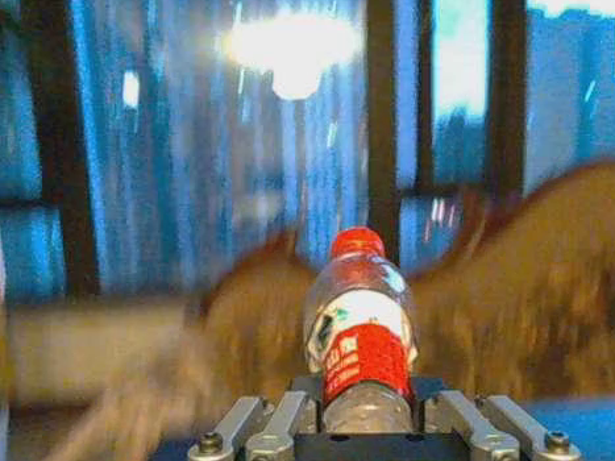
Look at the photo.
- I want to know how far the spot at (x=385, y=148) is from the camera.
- 2.31 m
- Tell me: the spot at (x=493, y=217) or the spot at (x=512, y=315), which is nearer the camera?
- The spot at (x=512, y=315)
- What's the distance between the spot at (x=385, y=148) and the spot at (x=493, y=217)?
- 0.83 m
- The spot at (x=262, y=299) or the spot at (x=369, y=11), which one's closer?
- The spot at (x=262, y=299)
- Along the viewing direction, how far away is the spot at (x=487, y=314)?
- 1.42 m
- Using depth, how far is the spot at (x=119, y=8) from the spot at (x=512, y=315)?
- 1.92 m
